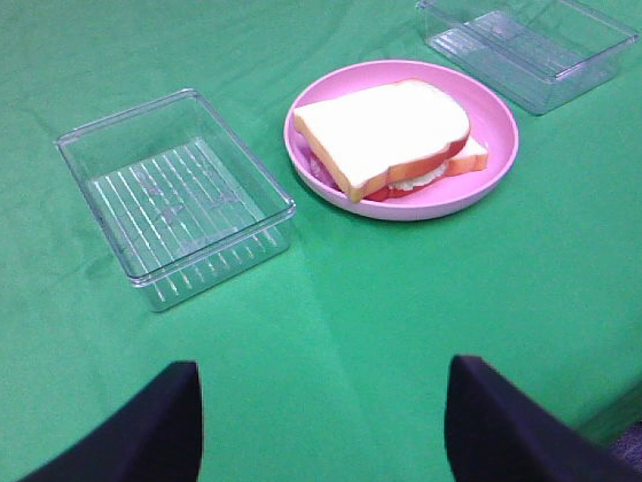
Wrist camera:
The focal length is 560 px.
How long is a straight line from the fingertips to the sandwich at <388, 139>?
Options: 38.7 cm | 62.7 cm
38.7 cm
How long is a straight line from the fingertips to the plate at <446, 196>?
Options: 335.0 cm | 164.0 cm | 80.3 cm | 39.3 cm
39.3 cm
